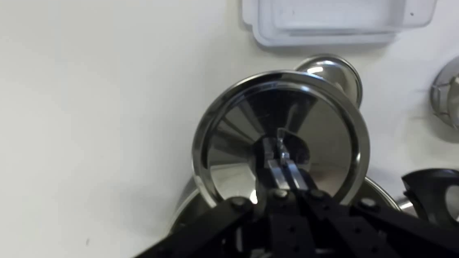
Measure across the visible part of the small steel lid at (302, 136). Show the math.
Real span: about 9.9 cm
Edge pixels: (194, 138), (368, 136)
Apparent span = sqrt((368 - 194)^2 + (138 - 136)^2) = 174 px
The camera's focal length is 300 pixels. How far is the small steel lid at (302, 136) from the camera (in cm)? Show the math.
Distance from the camera = focal length * real span / apparent span = 300 * 9.9 / 174 = 17.1 cm
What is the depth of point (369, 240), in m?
0.093
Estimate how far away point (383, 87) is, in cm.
34.9
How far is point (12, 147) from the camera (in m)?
0.380
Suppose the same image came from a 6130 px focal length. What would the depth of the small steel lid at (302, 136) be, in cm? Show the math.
Distance from the camera = focal length * real span / apparent span = 6130 * 9.9 / 174 = 348.8 cm
